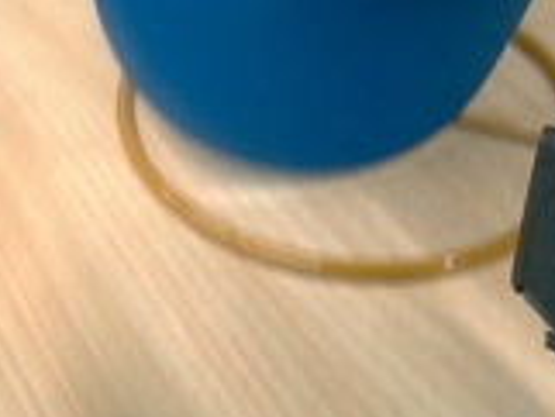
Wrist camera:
**Question:** What's the depth of the spot at 384,94 in this frame?
**Answer:** 22.0 cm.

**Question:** In the actual world, the spot at 384,94 is how far from the spot at 542,277?
**Answer:** 12.7 cm.

**Question:** Tell me the distance between the camera and the spot at 532,115.
**Answer:** 27.2 cm.

**Question:** From the spot at 363,149, how far is the spot at 491,342?
**Answer:** 6.5 cm.

